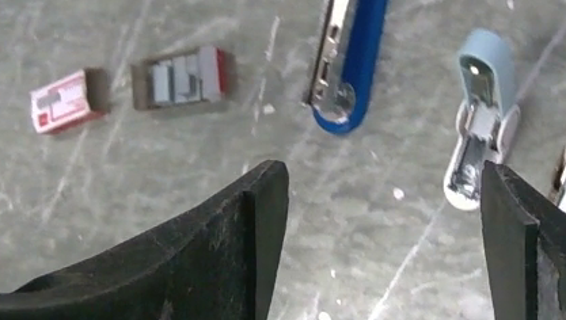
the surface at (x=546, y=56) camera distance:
304 millimetres.
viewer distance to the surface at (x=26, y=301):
71 millimetres.
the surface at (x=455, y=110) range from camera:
336 millimetres.
